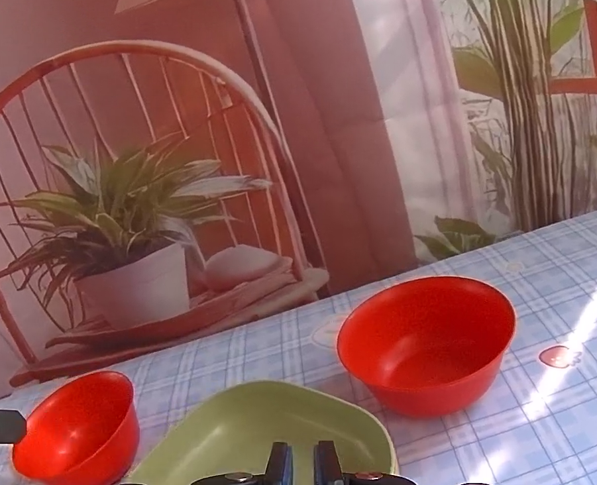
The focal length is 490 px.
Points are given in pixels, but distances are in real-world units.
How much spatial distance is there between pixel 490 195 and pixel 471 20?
0.21 metres

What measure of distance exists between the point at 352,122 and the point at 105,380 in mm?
360

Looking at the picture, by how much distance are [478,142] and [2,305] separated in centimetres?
62.2

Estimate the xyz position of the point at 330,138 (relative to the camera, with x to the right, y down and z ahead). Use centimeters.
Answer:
(3.4, -11.5, 53.6)

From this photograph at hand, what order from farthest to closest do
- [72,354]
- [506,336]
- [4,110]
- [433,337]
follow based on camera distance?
[72,354] > [4,110] > [433,337] > [506,336]

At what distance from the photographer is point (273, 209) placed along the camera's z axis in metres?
0.56

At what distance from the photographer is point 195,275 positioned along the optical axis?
22.75 inches

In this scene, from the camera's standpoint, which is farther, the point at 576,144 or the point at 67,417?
the point at 576,144

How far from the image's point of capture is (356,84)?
0.51 metres

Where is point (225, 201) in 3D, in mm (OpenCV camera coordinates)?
(-81, -47, 550)

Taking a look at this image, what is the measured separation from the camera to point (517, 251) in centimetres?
44.9

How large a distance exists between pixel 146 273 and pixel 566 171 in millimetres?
531

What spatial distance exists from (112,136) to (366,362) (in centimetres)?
35.8

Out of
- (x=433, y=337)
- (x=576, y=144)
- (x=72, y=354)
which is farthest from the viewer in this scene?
(x=72, y=354)

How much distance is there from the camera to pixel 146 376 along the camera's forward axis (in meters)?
0.45

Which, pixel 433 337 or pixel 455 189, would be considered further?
pixel 455 189

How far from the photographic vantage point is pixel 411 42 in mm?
494

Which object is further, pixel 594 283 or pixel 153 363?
pixel 153 363

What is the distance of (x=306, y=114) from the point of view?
1.709ft

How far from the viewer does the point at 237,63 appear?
1.594ft

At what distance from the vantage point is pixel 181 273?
1.878 ft

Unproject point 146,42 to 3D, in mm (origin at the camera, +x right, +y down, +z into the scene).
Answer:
(-152, -210, 463)

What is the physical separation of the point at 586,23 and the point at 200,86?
17.88 inches
